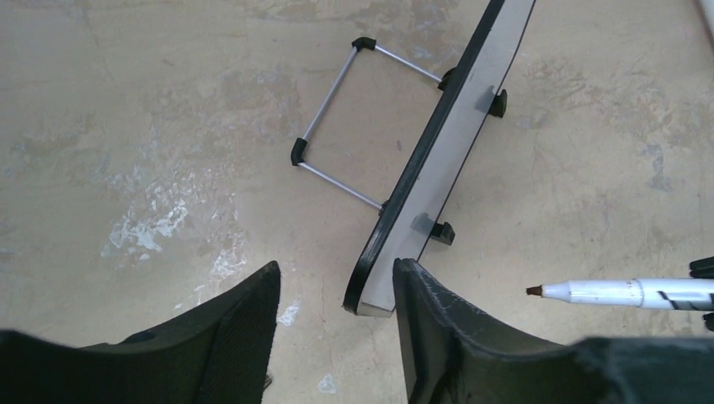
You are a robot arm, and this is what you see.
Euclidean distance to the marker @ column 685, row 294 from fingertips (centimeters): 11
